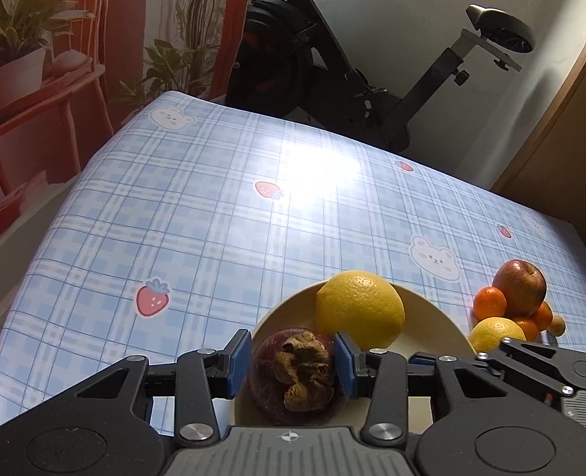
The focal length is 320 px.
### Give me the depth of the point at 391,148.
1034 millimeters

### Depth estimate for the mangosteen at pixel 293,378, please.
134 millimeters

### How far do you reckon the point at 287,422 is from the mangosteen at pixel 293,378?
25 millimeters

